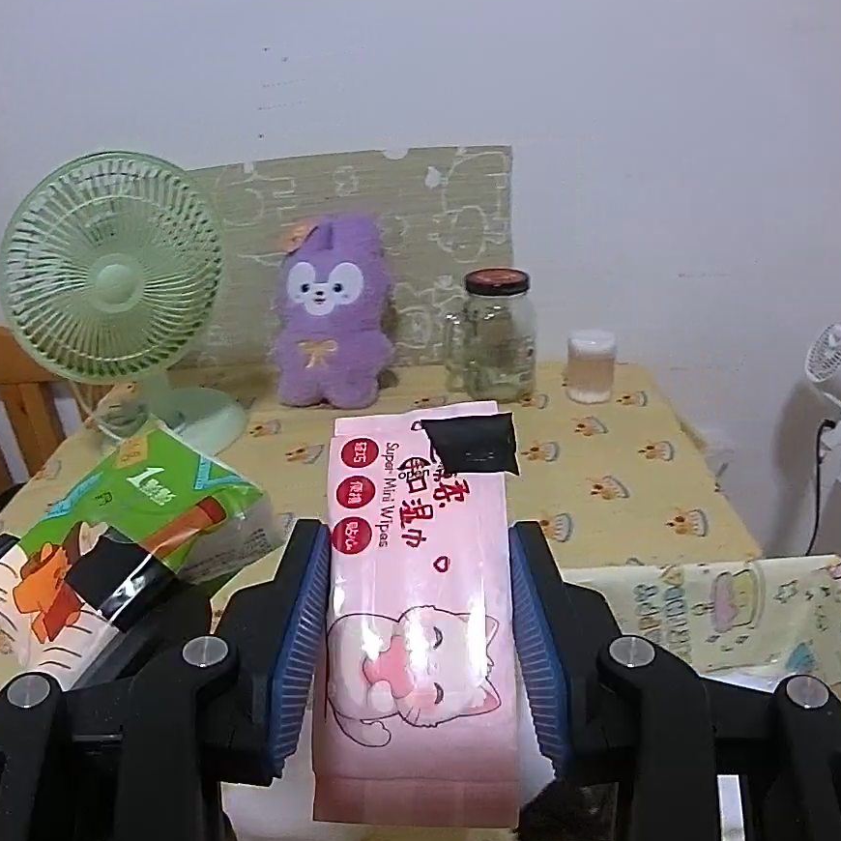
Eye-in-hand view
Query: Does dragging the green fan rightward take it away from the middle of the image?
Options: no | yes
Result: no
Query: If the arm was aimed at the purple plush but stopped at the green fan, on which side of its target did it miss, right or left?
Options: right | left
Result: left
Query: If the camera focused exactly on the purple plush, would the green fan be blurred because it lies in front of the focus or behind the focus?
Options: in front of the focus | behind the focus
Result: in front of the focus
